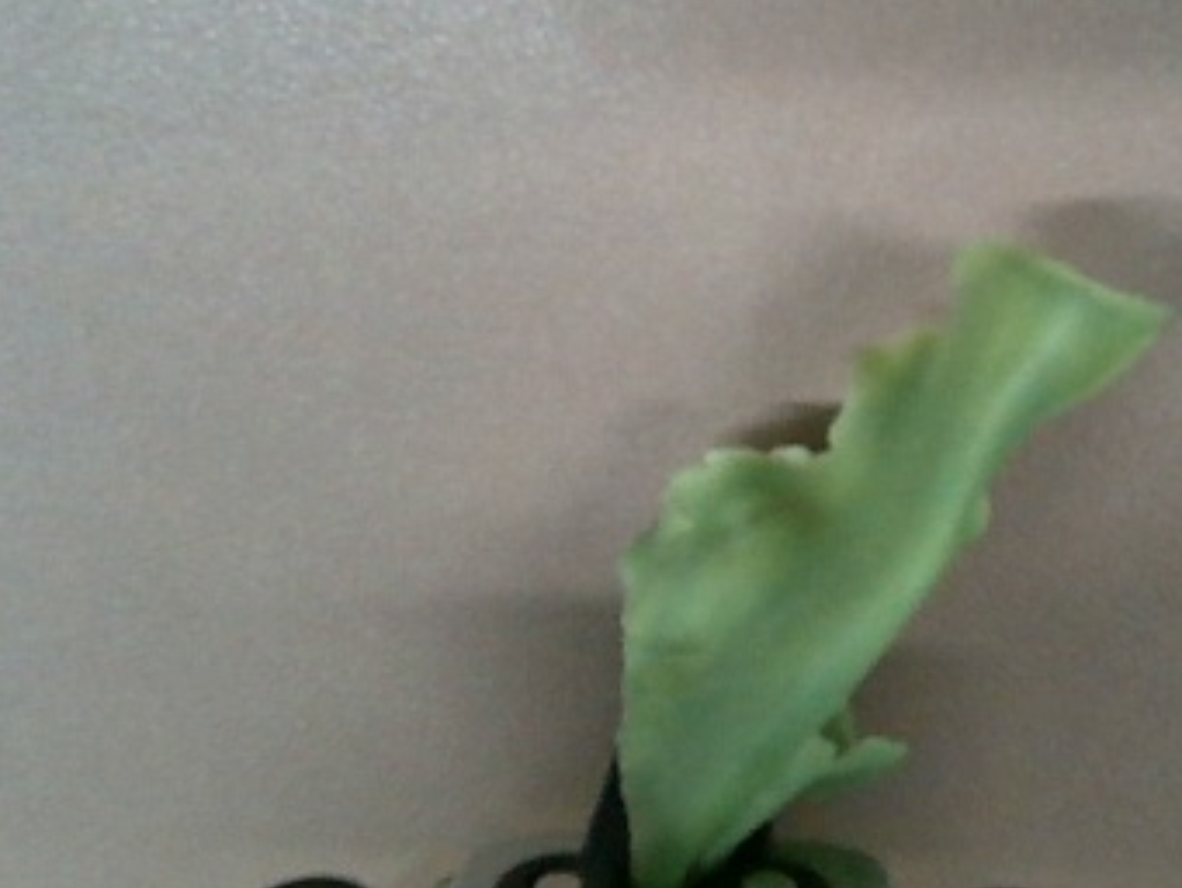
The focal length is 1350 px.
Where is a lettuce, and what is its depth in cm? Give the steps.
Location: (823, 567)
Endpoints: (631, 867), (1012, 250)
Size in pixels = sqrt((1012 - 631)**2 + (867 - 250)**2) = 725 px
Actual size ~ 7.0 cm
Distance from the camera = focal length * actual size / size in pixels = 1350 * 7.0 / 725 = 13.0 cm
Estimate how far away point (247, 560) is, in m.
0.155
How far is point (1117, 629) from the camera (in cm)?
14.8
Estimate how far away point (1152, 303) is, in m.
0.136
